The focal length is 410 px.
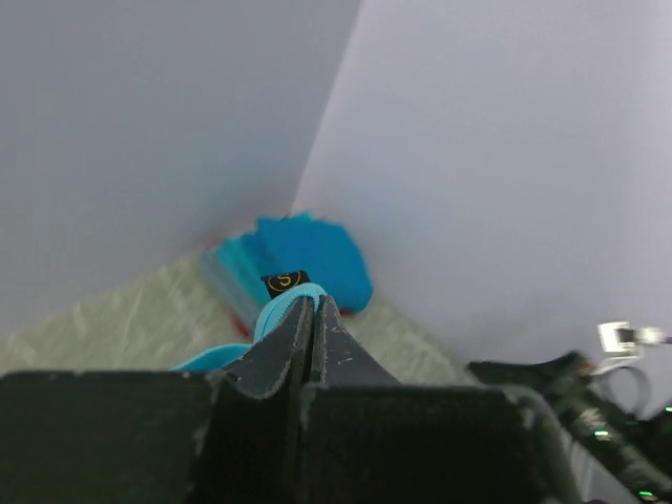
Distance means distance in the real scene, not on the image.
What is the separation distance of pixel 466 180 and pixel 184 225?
0.504 m

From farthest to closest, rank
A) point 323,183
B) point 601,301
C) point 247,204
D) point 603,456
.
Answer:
point 323,183 > point 247,204 > point 601,301 > point 603,456

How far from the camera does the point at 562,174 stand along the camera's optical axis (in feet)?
2.077

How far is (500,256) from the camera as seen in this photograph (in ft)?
2.409

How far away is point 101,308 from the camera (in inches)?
25.24

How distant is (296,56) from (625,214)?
0.571 m

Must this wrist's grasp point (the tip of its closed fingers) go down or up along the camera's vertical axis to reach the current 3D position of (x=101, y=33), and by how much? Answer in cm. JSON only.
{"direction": "up", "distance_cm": 25.2}

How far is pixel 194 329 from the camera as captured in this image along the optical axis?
67.2 centimetres

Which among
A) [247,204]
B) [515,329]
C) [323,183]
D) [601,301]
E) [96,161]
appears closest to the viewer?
[96,161]

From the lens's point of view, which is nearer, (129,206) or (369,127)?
(129,206)

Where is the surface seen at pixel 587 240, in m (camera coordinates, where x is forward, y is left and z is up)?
(0.643, -0.399, 0.022)

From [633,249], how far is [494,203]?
0.707 ft

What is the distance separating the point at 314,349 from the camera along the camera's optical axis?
0.098m

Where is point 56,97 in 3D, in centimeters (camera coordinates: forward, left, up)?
(43.2, 29.6, 16.8)

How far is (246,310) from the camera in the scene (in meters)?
0.690

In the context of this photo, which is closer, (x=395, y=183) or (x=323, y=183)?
(x=395, y=183)

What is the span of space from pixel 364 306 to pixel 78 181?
0.500 meters

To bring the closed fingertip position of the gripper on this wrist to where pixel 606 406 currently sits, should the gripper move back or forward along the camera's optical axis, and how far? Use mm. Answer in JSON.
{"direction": "forward", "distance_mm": 275}

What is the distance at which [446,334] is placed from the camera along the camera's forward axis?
2.807ft

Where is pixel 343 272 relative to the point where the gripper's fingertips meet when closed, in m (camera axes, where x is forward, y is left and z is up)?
(0.612, -0.023, -0.015)

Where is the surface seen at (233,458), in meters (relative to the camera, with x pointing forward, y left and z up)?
(0.044, 0.011, -0.022)

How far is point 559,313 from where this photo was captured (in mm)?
707

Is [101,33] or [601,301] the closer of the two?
[101,33]

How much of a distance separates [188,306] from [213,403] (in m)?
0.710

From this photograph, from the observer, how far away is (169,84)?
1.739 feet

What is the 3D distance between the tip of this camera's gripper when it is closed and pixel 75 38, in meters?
0.439

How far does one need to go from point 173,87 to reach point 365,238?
492mm
